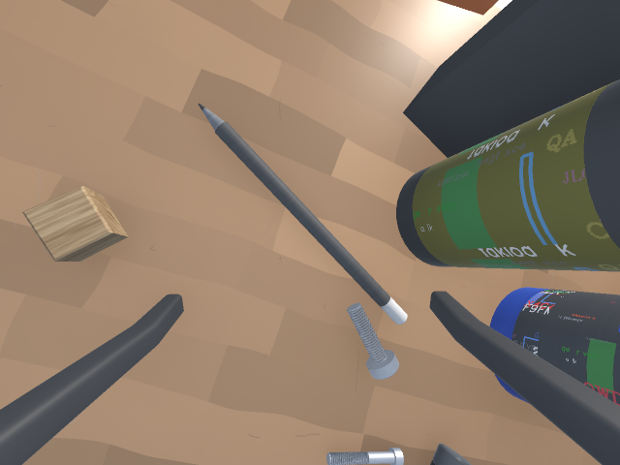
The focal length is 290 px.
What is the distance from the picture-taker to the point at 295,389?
14.1 centimetres

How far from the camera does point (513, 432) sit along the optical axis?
17.5cm

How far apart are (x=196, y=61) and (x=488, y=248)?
6.20 inches

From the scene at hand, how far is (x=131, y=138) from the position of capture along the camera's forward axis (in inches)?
5.13

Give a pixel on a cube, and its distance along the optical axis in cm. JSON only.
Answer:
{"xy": [76, 225], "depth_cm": 10.4}

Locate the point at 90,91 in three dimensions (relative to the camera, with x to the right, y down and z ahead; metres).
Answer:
(-0.096, -0.062, 0.127)

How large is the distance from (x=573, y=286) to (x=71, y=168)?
0.984ft

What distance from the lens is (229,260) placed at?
0.137m

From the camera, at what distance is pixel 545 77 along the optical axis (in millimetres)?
114

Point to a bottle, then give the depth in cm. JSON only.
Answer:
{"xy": [525, 195], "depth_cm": 9.5}

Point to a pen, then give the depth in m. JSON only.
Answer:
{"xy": [304, 216], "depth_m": 0.142}

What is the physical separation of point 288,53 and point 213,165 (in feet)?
0.243

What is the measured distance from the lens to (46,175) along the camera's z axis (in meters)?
0.120

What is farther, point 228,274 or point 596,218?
point 228,274

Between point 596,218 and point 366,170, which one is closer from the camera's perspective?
point 596,218

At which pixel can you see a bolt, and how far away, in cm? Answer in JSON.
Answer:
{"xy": [380, 357], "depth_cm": 14.2}

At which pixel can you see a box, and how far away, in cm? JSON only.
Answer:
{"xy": [518, 70], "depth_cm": 11.8}

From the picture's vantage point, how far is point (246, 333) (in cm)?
13.7

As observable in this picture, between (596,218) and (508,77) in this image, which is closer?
(596,218)

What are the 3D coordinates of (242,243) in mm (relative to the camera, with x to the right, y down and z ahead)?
(-32, 5, 140)

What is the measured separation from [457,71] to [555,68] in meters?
0.036

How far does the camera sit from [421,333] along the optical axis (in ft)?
0.535
